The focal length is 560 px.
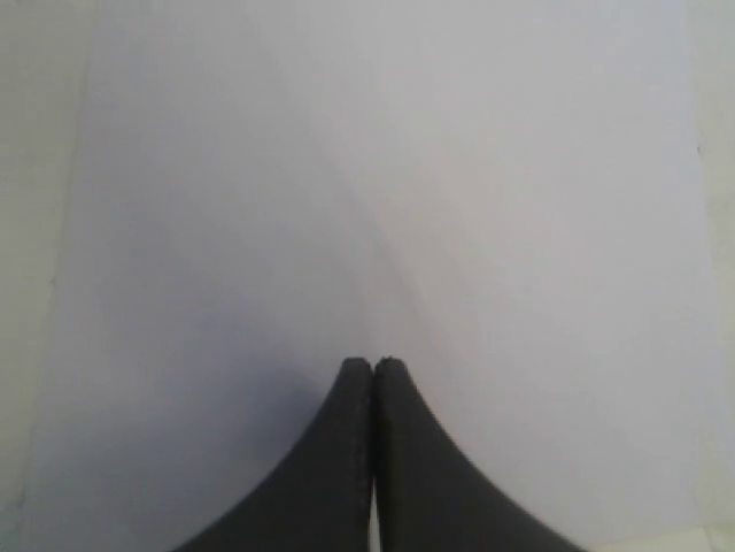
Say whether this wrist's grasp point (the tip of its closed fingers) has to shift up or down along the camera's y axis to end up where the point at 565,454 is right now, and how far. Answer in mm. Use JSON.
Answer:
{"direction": "down", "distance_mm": 28}

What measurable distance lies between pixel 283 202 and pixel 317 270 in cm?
1.9

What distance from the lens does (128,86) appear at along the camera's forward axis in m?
0.131

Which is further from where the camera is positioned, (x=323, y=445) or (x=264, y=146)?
(x=264, y=146)

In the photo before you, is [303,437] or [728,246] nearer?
[303,437]

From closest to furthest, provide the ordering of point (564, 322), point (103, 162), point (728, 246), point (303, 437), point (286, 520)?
point (286, 520) → point (303, 437) → point (103, 162) → point (564, 322) → point (728, 246)

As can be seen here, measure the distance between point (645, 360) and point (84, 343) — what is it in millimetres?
172

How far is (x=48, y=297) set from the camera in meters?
0.114

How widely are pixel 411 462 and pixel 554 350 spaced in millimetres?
109

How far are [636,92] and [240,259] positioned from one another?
0.177 meters

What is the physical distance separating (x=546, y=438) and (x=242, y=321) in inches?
3.76

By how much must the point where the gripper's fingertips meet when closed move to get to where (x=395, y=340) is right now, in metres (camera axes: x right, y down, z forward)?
(0.006, -0.008, 0.030)

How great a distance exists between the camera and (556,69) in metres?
0.205

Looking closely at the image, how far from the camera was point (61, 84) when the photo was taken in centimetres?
12.5

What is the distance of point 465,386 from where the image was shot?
0.156m

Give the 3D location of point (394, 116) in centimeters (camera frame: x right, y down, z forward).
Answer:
(0.9, -3.9, 16.6)

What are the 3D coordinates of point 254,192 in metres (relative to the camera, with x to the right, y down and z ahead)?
(-0.027, -0.014, 0.140)

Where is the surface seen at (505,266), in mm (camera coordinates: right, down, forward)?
(43, 5, 173)

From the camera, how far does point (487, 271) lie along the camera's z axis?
16.9cm

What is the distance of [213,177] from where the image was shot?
13.6 centimetres

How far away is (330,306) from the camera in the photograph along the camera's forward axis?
0.468ft

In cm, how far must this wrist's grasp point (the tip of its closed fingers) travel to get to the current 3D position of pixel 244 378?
3.1

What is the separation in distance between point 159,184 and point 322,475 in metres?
0.082

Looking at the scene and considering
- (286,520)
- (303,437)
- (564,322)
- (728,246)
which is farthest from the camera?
(728,246)

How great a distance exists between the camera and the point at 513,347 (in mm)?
168

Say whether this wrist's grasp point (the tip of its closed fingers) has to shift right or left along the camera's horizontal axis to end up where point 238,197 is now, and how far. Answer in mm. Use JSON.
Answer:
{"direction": "left", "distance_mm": 33}

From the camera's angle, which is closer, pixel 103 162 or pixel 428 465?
pixel 428 465
